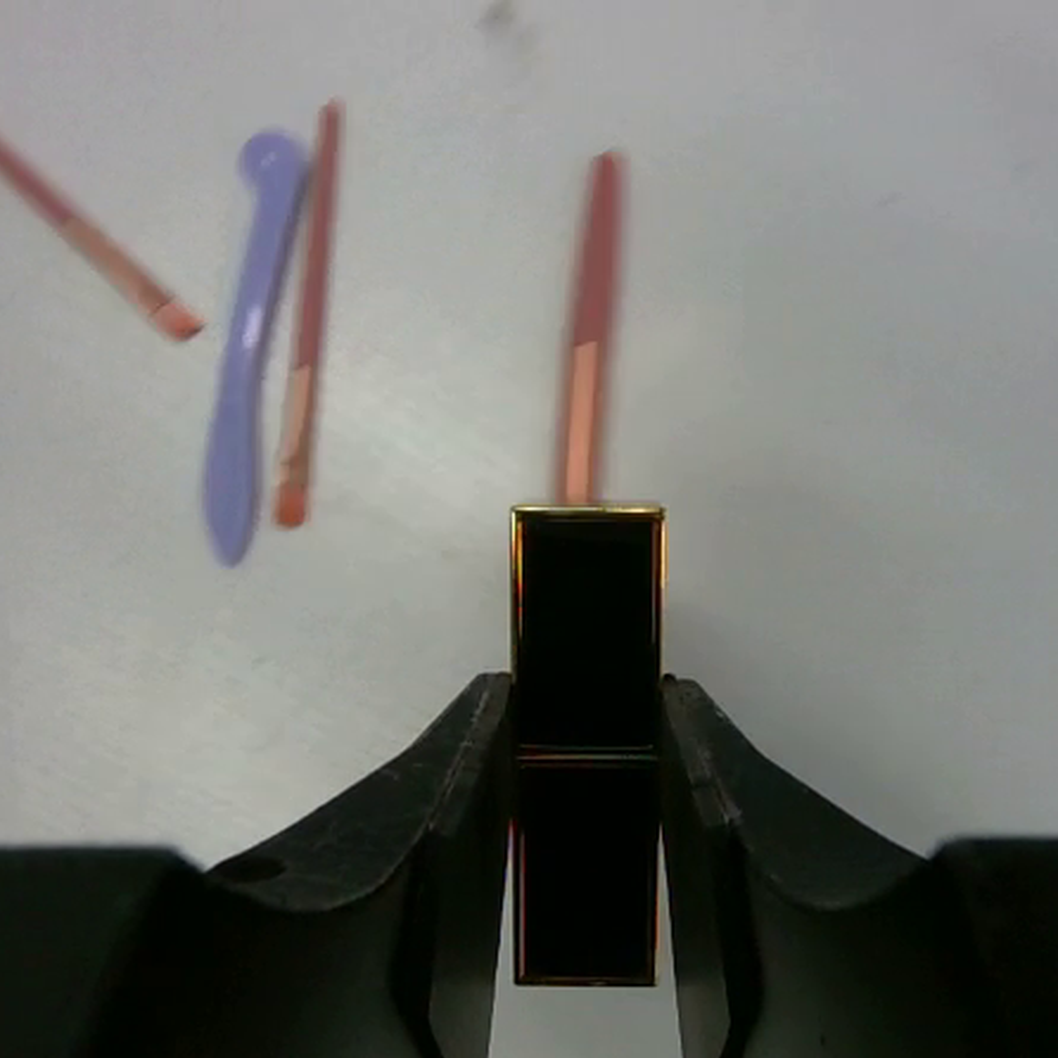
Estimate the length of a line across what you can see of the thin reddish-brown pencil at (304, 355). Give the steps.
Physical size ≈ 10.2 cm
Endpoints: (288, 527), (329, 102)
Size in pixels = √((329 - 288)² + (527 - 102)²) = 427 px
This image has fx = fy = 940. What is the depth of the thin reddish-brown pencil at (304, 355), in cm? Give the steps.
Depth = focal length · physical size / size in pixels = 940 · 10.2 / 427 = 22.5 cm
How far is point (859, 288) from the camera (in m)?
0.234
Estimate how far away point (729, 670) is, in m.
0.233
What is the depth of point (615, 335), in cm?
22.9
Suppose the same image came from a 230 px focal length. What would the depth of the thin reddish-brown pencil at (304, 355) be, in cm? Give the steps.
Depth = focal length · physical size / size in pixels = 230 · 10.2 / 427 = 5.5 cm
